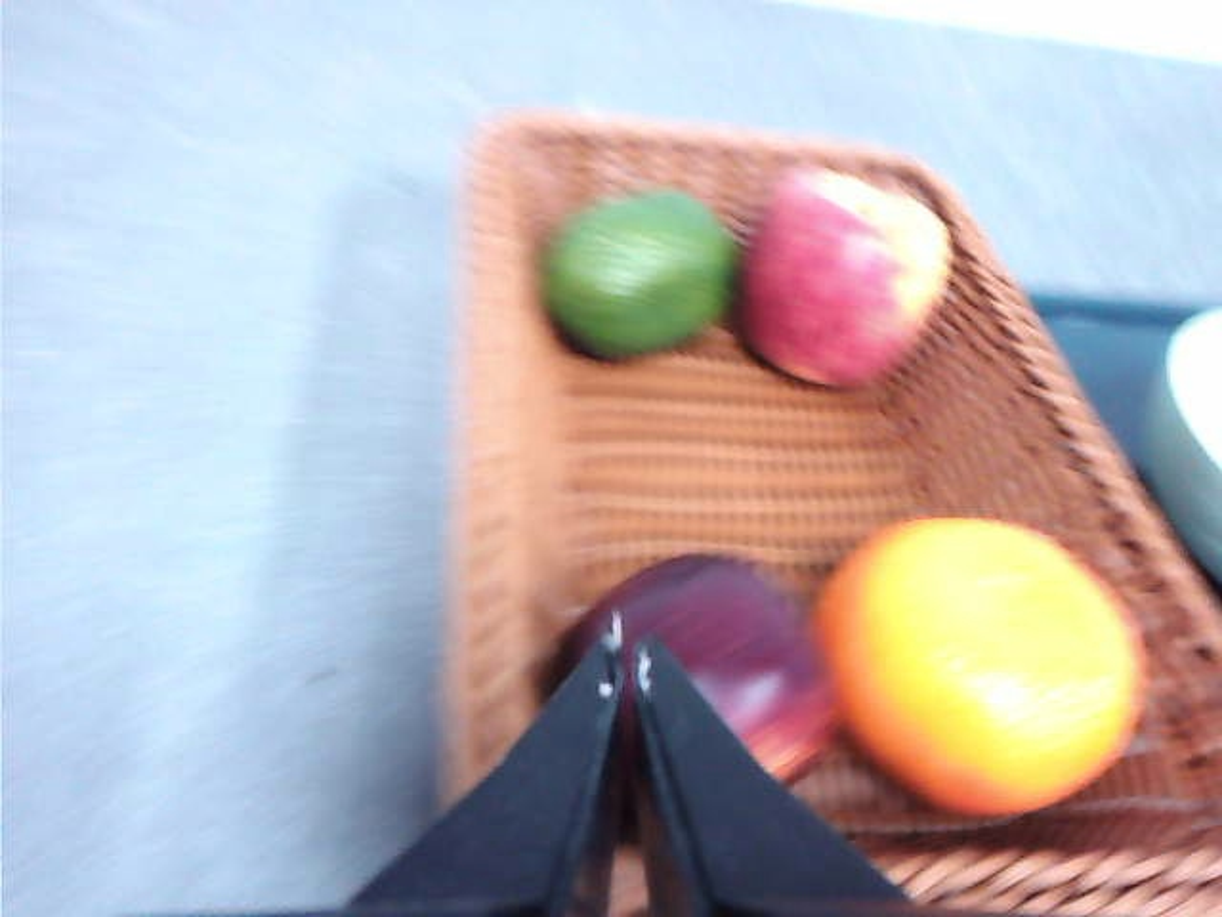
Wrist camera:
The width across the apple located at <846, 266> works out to 70 mm.
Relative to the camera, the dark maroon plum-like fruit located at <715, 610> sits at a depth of 197 mm.
